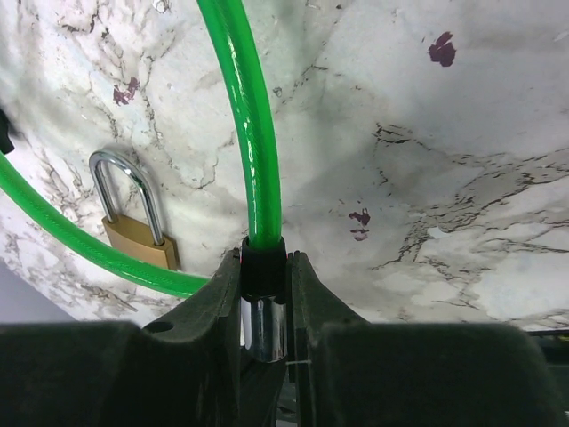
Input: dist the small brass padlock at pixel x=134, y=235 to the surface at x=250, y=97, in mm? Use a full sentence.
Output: In the real scene, the small brass padlock at pixel x=134, y=235 and the surface at x=250, y=97 are separated by 174 mm, point to point.
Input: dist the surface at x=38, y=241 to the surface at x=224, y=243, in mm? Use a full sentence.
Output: In the real scene, the surface at x=38, y=241 and the surface at x=224, y=243 are separated by 283 mm, point to point.
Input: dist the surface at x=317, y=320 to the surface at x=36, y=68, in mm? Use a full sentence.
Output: In the real scene, the surface at x=317, y=320 and the surface at x=36, y=68 are separated by 210 mm, point to point.
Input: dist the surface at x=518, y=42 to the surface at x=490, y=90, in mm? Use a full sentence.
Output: In the real scene, the surface at x=518, y=42 and the surface at x=490, y=90 are separated by 14 mm, point to point.
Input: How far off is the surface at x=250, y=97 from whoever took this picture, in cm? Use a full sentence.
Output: The surface at x=250, y=97 is at a depth of 11.3 cm.
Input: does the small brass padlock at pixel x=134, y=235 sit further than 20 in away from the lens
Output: no
